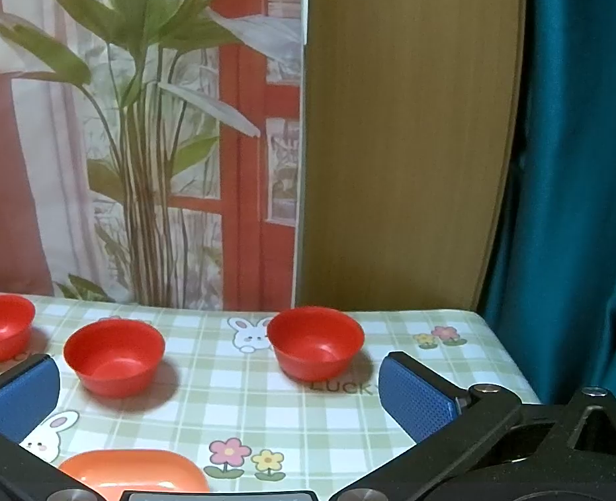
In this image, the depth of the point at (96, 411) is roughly 489 mm.
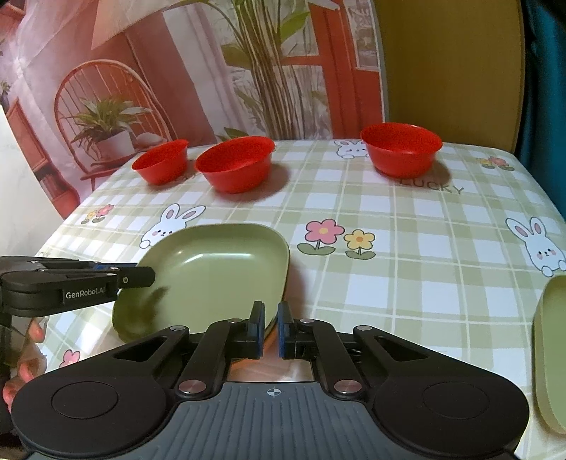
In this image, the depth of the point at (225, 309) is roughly 194 mm.
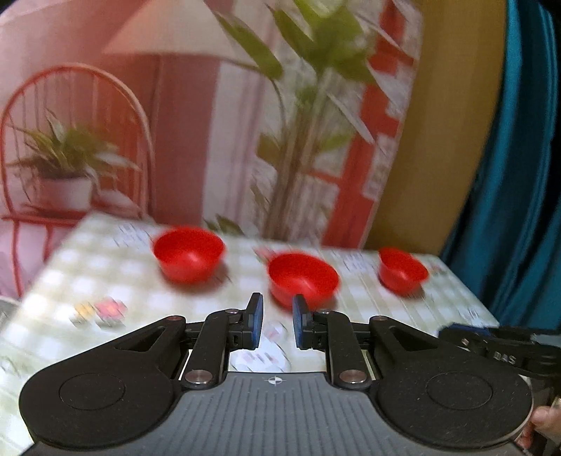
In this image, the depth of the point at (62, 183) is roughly 437 mm.
